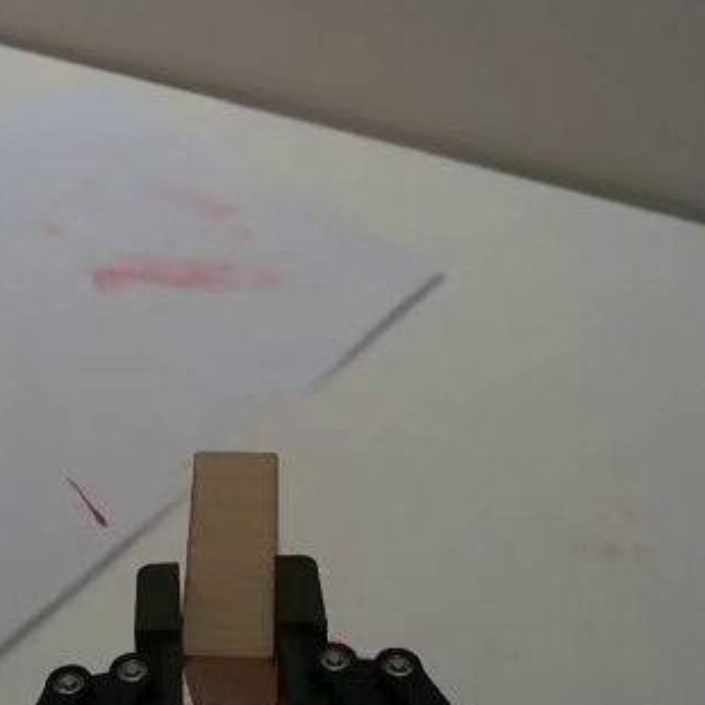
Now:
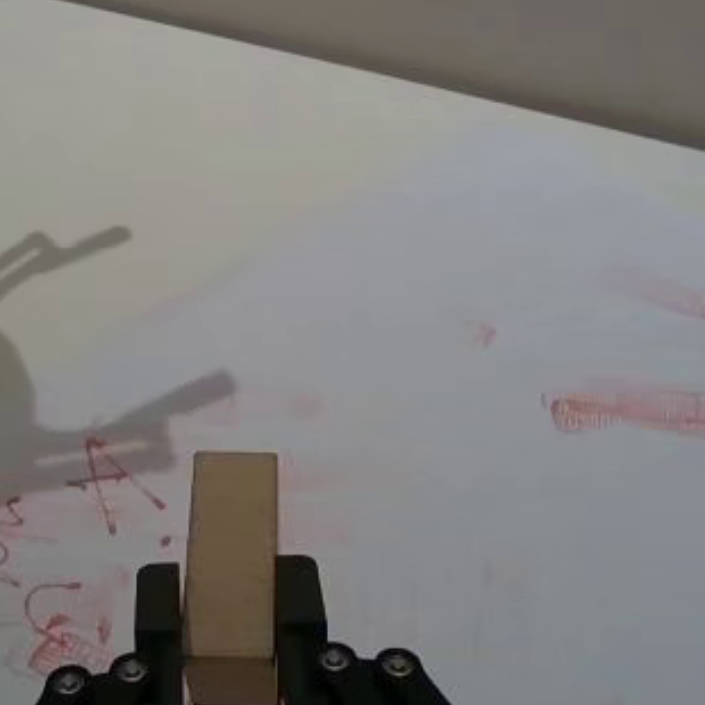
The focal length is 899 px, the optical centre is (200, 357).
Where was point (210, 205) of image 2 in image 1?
out of view
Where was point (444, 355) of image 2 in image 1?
[22, 245]
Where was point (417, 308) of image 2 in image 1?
[6, 214]
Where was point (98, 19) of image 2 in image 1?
out of view
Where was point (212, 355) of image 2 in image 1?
out of view
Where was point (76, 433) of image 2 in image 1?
out of view
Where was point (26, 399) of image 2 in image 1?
out of view
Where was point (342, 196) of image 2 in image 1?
out of view
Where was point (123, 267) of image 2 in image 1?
out of view
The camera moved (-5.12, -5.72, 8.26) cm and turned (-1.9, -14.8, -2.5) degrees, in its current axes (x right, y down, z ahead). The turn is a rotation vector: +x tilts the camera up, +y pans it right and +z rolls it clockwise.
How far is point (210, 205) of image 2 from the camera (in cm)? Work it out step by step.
Match in image 1: out of view, so can't triangulate
Estimated depth ≈ 34.2 cm
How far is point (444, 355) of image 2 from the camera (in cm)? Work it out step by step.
Match in image 1: (22, 245)
Lens distortion: small
Without the rotation = (22, 245) rotated by (1.9, 14.8, 2.5) degrees = (262, 214)
Shift in x = 262 - 444 = -182 px
Pixels from centre = 262 - 200 = 62 px
Depth = (focal length × move right - pixels from centre × move ahead) / shift = (899 × (-5.12) - 62 × 8.26) / (-182) = (-4602.88 - 512.12) / (-182) = -5115 / (-182) = 28.1 cm
